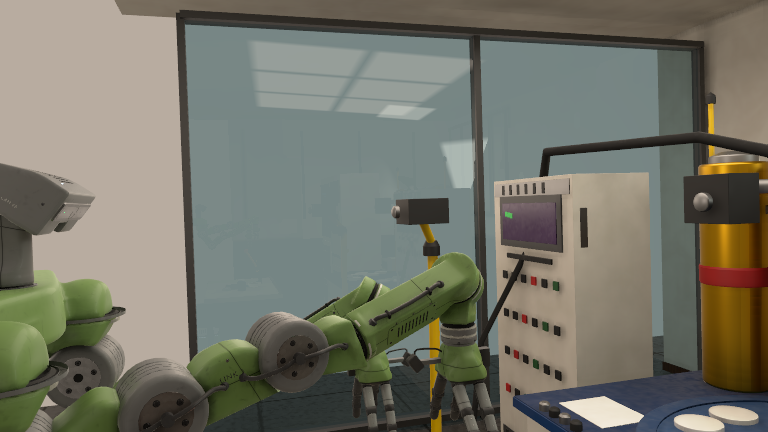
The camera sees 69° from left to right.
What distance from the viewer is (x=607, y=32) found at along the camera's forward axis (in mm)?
5060

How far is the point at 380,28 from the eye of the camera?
4033 millimetres

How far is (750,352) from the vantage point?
99.54 inches

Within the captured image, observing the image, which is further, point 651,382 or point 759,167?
point 651,382

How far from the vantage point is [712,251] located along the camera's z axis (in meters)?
2.61

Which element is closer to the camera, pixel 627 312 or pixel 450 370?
pixel 450 370

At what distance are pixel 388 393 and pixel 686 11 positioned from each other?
468.1 centimetres

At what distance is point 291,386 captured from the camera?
2.419ft

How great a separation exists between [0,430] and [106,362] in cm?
40.6

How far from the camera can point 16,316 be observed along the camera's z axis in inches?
27.73

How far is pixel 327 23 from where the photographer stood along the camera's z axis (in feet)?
12.88

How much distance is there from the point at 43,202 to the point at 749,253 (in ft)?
9.03

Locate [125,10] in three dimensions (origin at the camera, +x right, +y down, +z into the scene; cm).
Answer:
(-189.7, -150.8, 412.1)

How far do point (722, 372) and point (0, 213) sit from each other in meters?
2.87

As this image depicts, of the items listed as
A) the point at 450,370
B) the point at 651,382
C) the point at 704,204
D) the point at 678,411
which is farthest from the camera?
the point at 651,382

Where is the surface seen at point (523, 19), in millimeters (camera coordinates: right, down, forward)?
(1147, -1616, 4619)

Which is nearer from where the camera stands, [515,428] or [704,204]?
[704,204]

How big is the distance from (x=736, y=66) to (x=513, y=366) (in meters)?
3.21

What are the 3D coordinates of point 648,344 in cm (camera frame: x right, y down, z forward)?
(138.0, 67.0, 292.9)

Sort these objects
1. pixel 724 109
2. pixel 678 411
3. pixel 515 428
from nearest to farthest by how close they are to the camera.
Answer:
pixel 678 411 → pixel 515 428 → pixel 724 109

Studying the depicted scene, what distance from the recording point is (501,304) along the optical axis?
333.1cm

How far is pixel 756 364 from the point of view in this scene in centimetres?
252.7

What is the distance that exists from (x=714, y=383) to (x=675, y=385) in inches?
6.51
